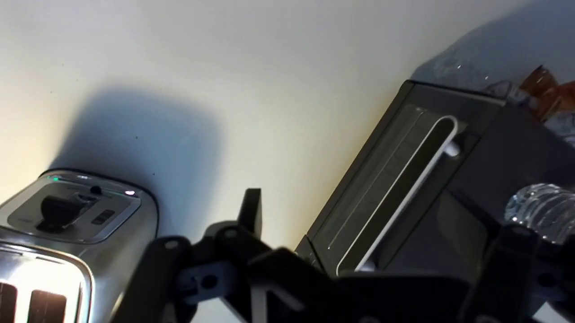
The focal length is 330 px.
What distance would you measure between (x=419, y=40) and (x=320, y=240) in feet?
1.057

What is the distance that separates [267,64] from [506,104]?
0.961 ft

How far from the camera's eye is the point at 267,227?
21.43 inches

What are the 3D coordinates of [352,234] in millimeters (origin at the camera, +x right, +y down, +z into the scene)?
(86, 97, 450)

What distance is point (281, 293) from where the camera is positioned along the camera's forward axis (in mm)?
84

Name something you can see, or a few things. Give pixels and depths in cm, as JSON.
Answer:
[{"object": "black oven", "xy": [429, 188], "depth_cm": 34.1}, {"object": "white table", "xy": [269, 67], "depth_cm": 46.5}]

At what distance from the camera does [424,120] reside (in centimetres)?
40.9

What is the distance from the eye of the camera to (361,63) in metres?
0.472

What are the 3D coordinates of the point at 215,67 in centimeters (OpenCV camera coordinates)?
(-10.4, -13.4, 46.0)

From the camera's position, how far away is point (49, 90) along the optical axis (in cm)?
45.4

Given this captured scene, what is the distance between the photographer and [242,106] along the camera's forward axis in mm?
479

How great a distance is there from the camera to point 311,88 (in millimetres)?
478

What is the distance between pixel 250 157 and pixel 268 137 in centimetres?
4.0

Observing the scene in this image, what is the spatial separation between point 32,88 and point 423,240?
53.5 centimetres

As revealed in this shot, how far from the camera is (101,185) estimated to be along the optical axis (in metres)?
0.460

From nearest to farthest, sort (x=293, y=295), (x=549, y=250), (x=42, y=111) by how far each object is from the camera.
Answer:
(x=293, y=295)
(x=549, y=250)
(x=42, y=111)

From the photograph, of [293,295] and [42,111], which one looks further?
[42,111]

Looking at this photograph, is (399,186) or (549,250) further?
(399,186)
